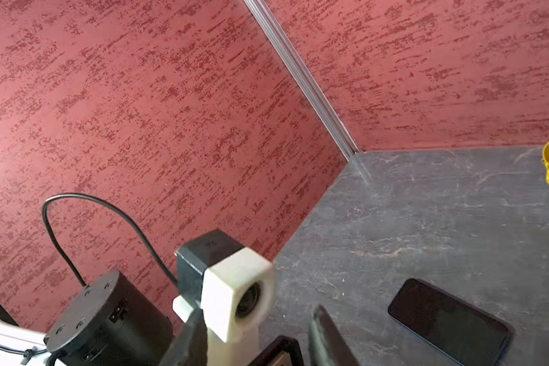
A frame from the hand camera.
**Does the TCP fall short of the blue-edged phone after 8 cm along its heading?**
Yes

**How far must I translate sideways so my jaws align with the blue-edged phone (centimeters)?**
28.0 to the right

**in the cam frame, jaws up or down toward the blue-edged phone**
down

